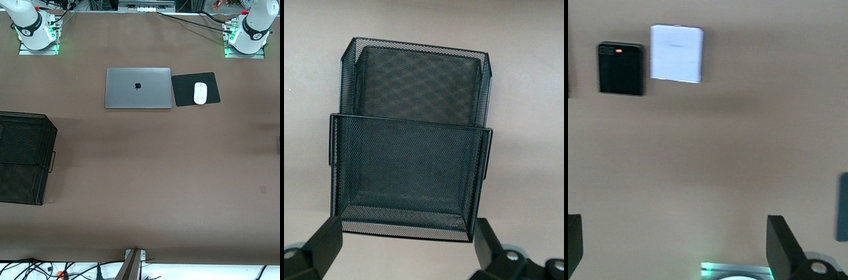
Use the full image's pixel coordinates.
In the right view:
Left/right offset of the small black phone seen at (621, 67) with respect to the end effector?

10.6 centimeters to the left.

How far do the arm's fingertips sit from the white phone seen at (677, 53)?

About 34.0 centimeters.

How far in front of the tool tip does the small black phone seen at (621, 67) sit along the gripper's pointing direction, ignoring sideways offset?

About 33.5 centimeters.

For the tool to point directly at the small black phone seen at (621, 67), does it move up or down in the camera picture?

Up.

